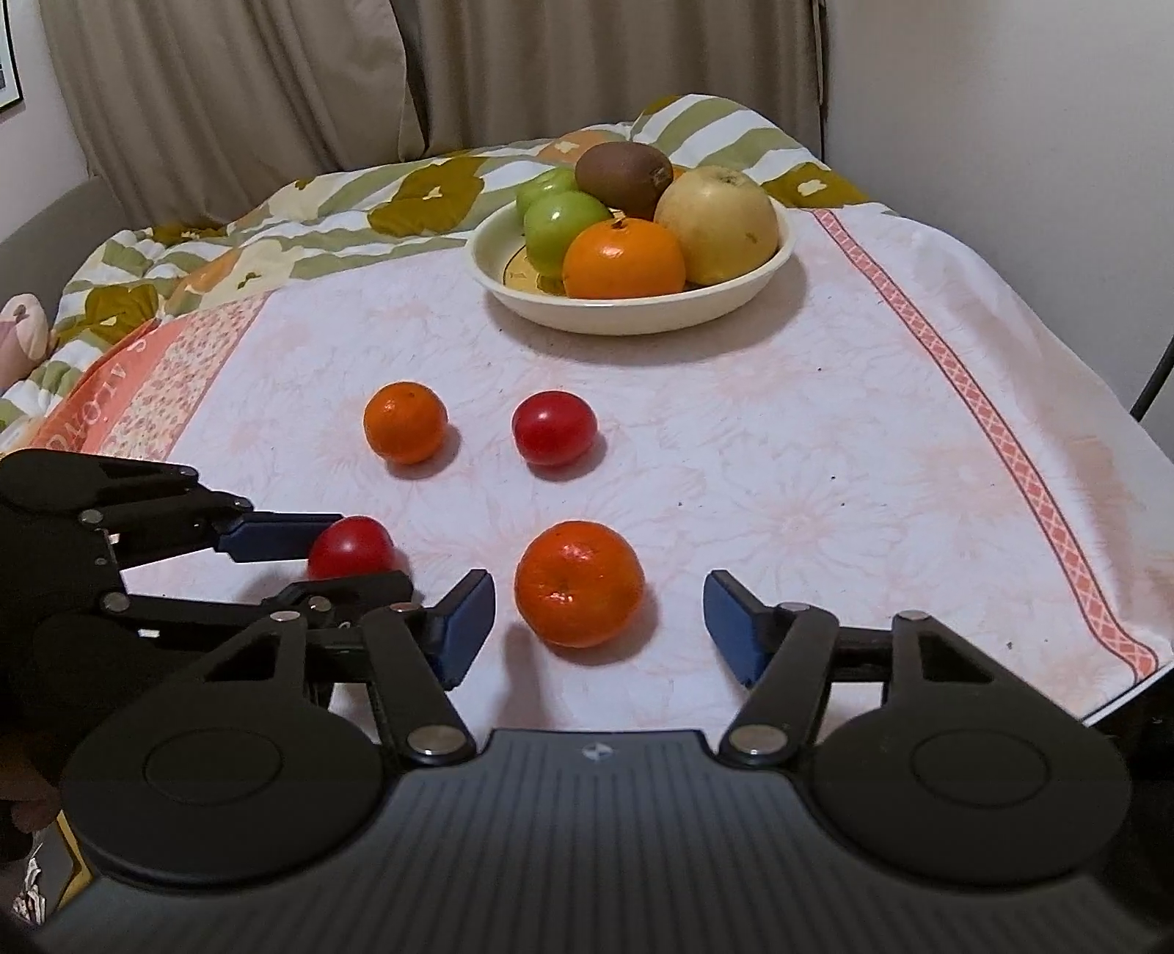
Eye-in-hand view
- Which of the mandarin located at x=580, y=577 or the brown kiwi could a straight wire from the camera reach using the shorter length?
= the mandarin
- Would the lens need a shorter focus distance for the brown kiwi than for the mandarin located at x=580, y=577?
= no
